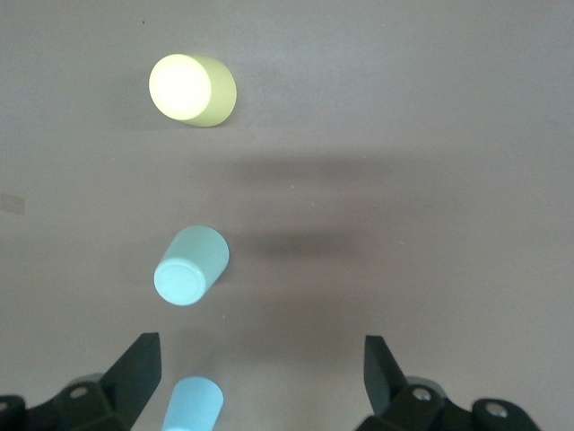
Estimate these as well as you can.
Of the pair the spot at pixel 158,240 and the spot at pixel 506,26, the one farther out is the spot at pixel 158,240.
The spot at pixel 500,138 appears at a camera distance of 0.39 meters.
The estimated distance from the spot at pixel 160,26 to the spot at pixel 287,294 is 0.35 meters.
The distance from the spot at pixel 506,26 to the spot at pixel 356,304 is 0.36 meters.
